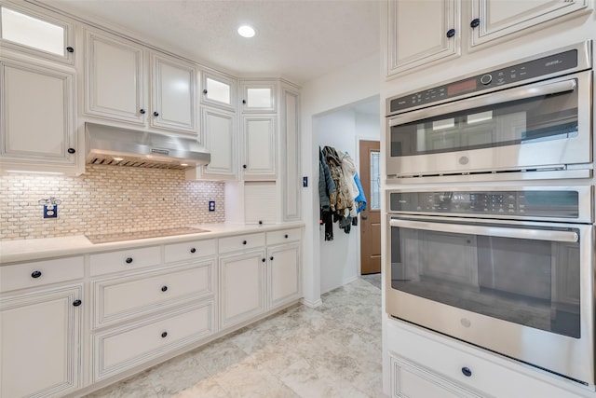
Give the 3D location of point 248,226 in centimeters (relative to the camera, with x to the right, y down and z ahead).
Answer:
(-51, 29, 264)

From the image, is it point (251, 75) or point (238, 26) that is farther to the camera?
point (251, 75)

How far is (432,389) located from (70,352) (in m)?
2.04

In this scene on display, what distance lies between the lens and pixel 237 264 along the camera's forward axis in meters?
2.38

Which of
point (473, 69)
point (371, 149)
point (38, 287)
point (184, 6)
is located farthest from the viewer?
point (371, 149)

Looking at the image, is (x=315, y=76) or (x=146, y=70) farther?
(x=315, y=76)

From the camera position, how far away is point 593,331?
34.6 inches

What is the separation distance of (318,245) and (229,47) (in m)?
2.18

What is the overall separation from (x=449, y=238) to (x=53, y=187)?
264 cm

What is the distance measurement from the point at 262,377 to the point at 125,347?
948 mm

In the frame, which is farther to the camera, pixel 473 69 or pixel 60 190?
pixel 60 190

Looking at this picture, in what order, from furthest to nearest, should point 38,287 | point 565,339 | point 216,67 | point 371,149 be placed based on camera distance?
point 371,149 > point 216,67 > point 38,287 > point 565,339

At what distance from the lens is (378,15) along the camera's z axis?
188 cm

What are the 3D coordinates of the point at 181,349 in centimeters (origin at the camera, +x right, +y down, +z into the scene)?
(-92, 118, 204)

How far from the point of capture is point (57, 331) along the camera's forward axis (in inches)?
59.5

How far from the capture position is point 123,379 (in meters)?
1.78

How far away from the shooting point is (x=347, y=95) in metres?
2.57

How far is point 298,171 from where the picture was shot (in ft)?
9.86

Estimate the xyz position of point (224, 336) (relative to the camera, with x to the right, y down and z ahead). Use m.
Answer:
(-0.65, 1.23, 2.32)

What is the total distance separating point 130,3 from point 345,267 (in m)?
3.48

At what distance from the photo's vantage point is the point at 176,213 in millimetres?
2592

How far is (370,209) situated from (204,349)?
285 centimetres

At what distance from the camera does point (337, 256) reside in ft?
11.6
